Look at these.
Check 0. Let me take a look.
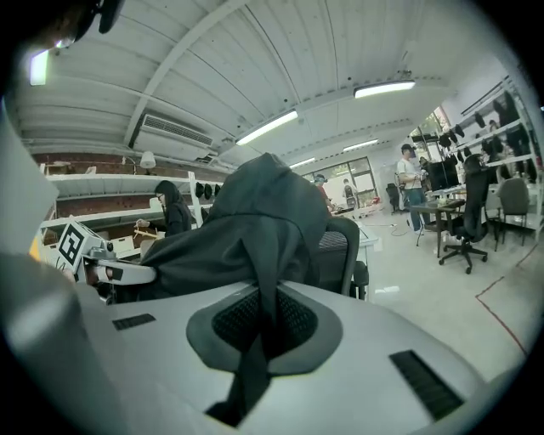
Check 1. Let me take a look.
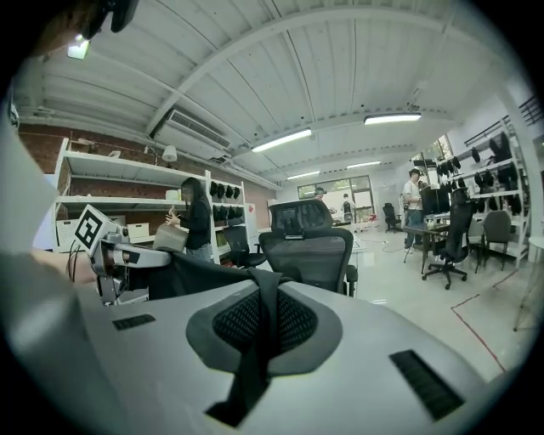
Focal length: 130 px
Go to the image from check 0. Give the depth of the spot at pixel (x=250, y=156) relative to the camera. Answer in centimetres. 388cm
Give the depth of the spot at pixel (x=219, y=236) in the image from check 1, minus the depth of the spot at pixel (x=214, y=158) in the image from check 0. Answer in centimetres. -37cm
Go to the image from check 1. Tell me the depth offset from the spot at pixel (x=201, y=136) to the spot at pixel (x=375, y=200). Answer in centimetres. 251cm
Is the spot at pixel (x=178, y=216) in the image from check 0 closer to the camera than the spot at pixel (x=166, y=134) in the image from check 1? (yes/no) Yes
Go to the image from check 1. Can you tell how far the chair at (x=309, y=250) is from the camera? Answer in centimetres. 68cm
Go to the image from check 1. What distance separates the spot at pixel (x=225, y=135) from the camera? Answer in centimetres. 246cm
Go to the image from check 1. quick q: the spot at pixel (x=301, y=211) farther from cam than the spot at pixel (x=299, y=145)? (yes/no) No
